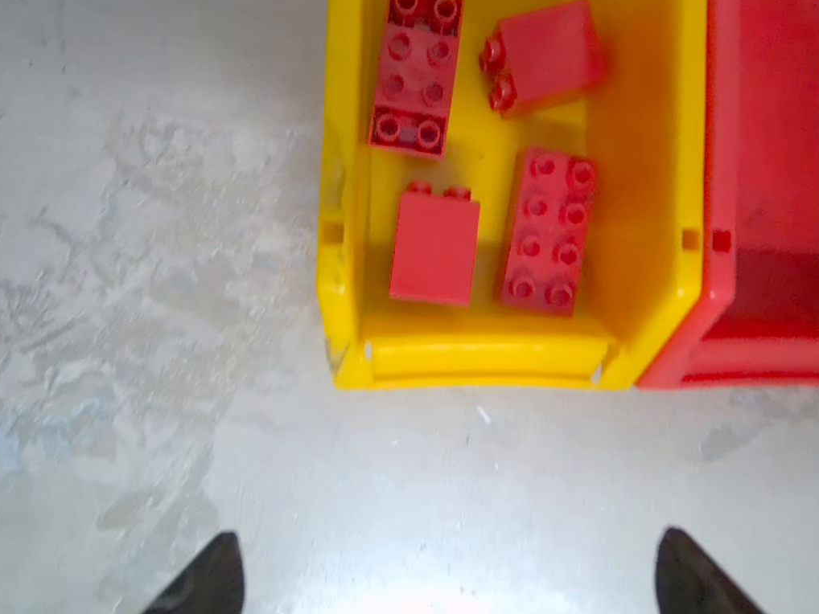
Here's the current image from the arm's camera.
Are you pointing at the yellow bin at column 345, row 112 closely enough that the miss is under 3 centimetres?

no

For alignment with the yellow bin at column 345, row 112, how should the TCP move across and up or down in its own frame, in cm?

3.2 left / 4.9 up

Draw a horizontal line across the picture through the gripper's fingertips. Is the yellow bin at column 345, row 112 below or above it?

above

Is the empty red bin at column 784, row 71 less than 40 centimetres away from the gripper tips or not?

yes

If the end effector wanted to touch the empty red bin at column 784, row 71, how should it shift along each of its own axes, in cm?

15.9 right / 4.2 up / 20.3 forward

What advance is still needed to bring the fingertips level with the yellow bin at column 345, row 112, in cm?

9.7

